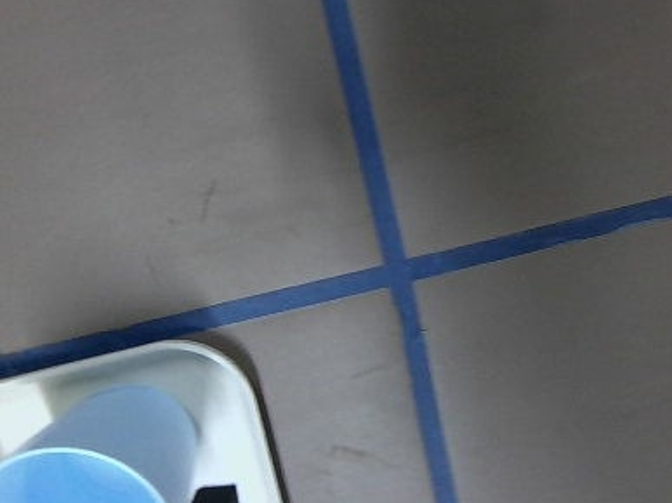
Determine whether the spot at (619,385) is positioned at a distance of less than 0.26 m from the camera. no
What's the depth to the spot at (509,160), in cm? Somewhere near 33.5 cm.
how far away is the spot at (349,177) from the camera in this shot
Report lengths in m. 0.337 m.
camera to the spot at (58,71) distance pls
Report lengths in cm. It's about 32.8 cm away.
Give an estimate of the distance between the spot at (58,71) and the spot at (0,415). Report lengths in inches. They're about 5.9 in apart.
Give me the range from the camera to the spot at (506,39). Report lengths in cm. Approximately 32.3 cm.
